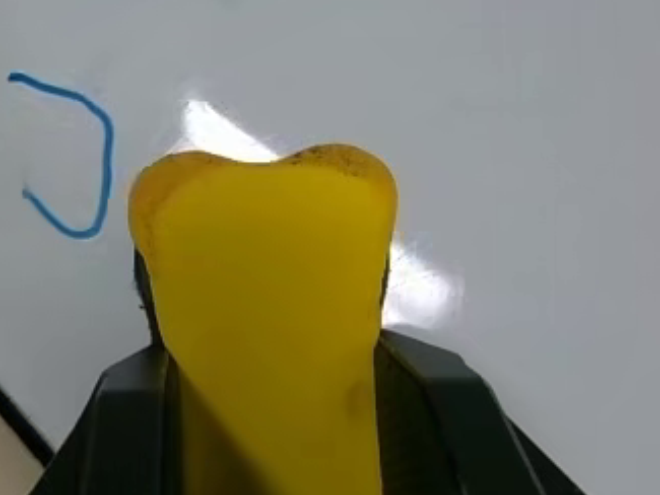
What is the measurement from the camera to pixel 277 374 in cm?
9.3

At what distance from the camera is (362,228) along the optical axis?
9.7 cm

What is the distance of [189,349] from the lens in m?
0.091

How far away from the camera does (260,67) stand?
0.187 metres

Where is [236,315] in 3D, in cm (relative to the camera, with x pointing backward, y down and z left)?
(-9.2, 0.8, 1.1)

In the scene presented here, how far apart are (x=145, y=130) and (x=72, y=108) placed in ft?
0.072

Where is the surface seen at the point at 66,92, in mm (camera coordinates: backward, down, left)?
(-195, -39, 66)

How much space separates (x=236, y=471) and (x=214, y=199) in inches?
1.26

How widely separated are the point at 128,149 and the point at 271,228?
104 millimetres

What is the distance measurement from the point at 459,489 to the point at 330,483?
0.028 metres

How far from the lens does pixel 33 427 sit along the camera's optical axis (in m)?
0.173

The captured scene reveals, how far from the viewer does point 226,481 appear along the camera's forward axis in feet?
0.300

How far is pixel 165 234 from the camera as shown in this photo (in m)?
0.092

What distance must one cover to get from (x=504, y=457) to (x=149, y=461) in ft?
0.103

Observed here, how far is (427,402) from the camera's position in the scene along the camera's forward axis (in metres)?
0.079

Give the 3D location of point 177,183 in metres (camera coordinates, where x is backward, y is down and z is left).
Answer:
(-0.095, -0.008, 0.018)

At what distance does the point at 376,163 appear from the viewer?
0.336 ft
